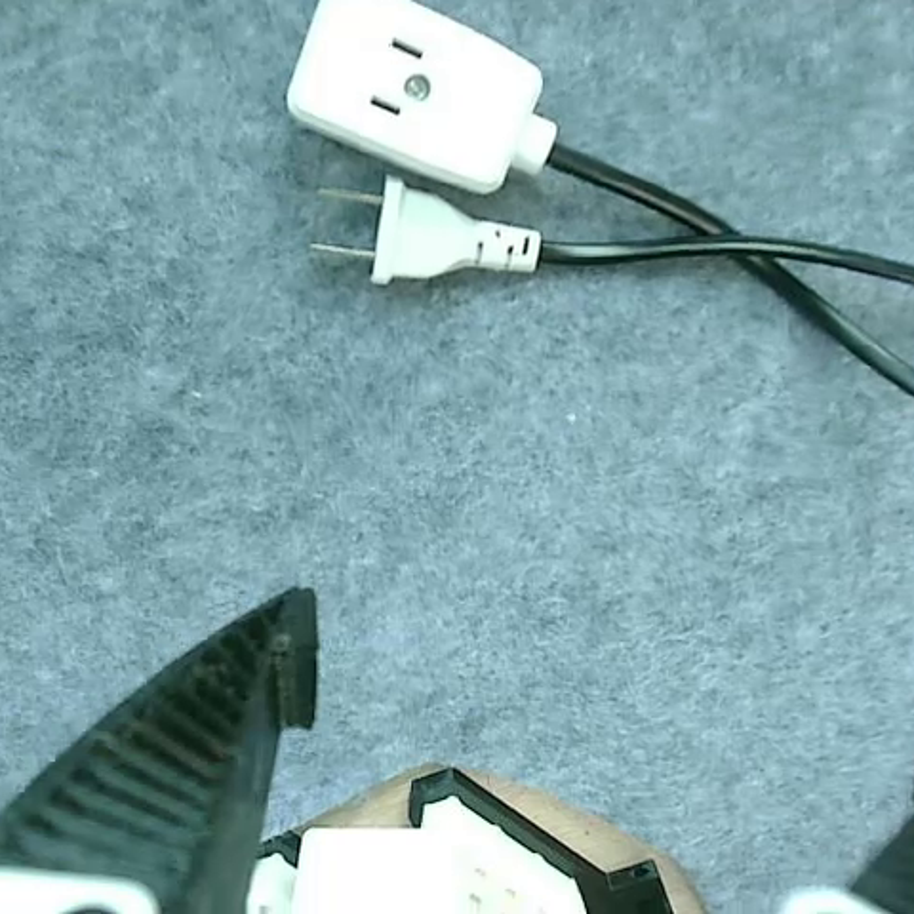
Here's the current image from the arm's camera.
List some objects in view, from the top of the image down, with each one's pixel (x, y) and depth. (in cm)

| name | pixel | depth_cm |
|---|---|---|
| white power plug | [406, 84] | 17.7 |
| white power plug | [419, 235] | 19.4 |

